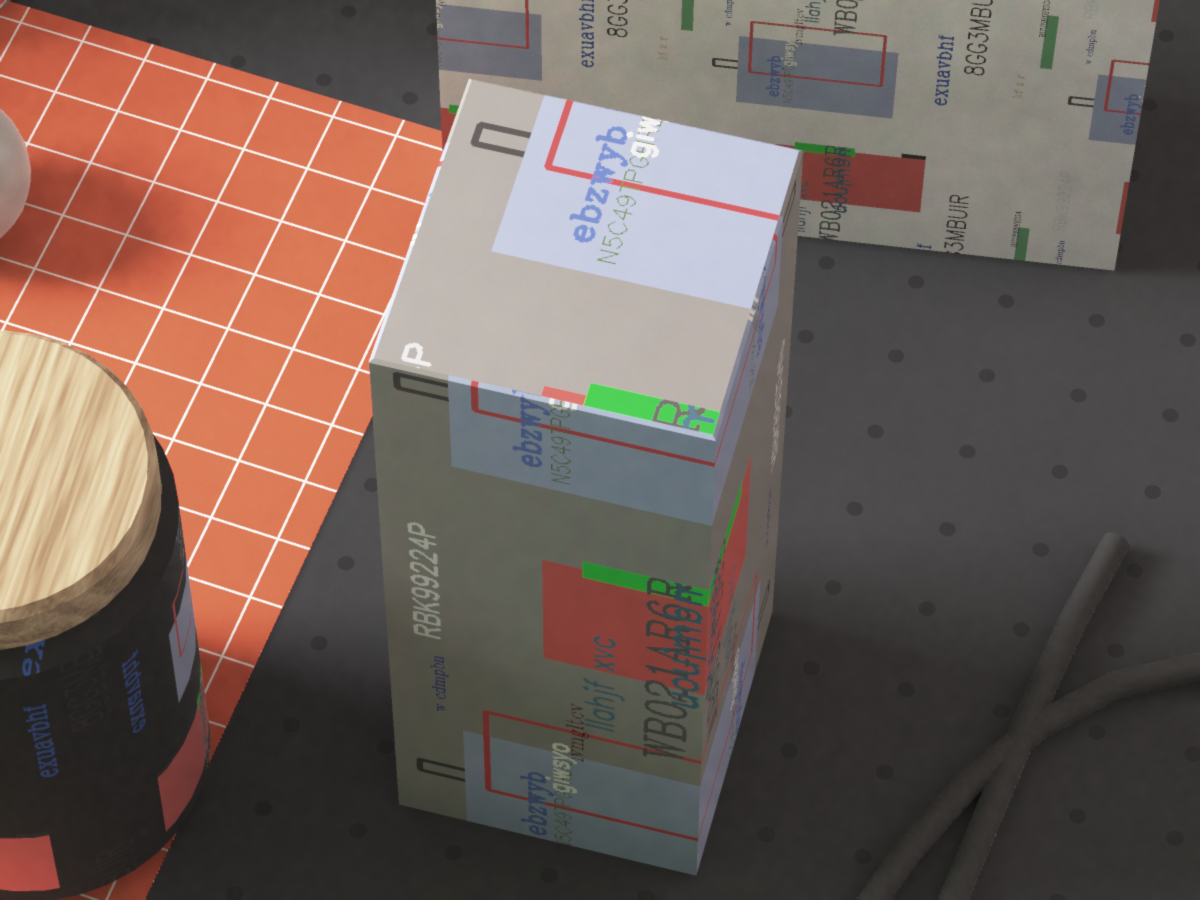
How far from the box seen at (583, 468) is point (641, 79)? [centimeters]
21.3 cm
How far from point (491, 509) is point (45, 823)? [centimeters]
14.5 cm
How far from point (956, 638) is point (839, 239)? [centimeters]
12.0 cm
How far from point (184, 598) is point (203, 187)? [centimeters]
19.3 cm
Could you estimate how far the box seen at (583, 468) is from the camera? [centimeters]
97.1 cm
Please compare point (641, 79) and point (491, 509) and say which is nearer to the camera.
point (491, 509)
